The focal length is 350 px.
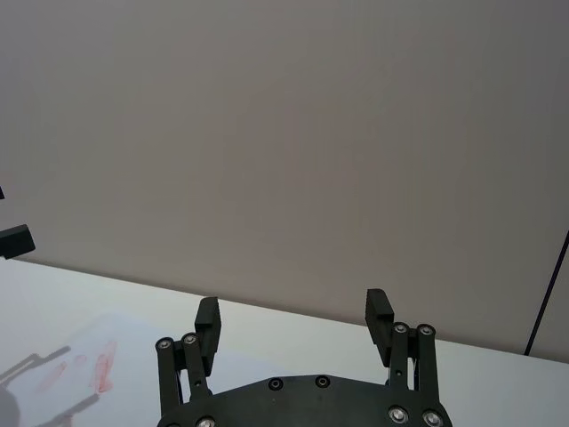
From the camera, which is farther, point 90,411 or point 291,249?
point 291,249

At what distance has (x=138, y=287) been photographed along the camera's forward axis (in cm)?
49.0

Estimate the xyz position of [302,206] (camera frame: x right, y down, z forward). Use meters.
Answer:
(0.019, -0.008, 0.407)

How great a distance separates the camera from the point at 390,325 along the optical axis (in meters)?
0.148

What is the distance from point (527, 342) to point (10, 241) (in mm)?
541

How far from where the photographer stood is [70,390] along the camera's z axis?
0.338 metres

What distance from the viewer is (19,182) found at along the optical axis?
1.620 feet

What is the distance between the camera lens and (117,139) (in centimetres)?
42.6

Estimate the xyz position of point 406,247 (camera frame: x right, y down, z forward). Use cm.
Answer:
(13.9, 3.9, 40.2)

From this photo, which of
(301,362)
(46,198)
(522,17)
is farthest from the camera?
(46,198)

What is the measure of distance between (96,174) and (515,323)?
21.94 inches

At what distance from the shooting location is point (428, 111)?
0.338 meters

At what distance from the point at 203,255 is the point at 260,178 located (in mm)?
143

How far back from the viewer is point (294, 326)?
42.0 centimetres

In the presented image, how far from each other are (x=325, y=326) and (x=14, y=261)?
0.493 m

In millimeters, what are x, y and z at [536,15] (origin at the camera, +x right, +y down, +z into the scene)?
(211, -167, 293)

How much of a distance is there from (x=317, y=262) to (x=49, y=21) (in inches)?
16.36

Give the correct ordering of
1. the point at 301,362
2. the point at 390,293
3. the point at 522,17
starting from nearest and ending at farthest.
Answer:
1. the point at 522,17
2. the point at 301,362
3. the point at 390,293

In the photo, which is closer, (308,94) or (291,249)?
(308,94)

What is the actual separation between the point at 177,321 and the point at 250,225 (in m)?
0.147

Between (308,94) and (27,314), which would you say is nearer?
(308,94)

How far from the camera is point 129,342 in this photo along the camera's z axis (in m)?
0.395

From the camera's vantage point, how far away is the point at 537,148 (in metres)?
0.329
